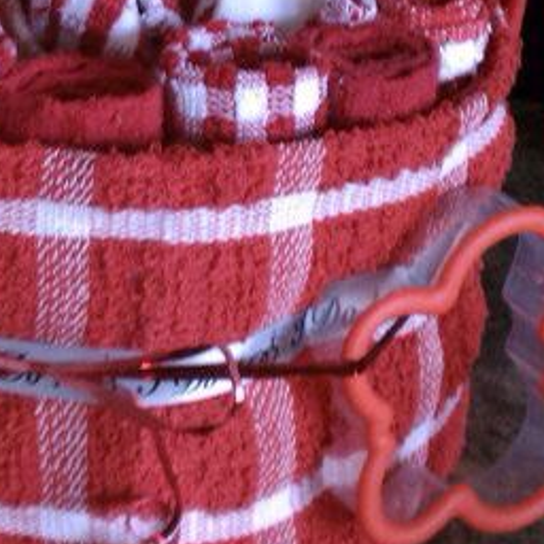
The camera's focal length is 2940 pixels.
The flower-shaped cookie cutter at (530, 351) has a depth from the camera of 35.3 inches.
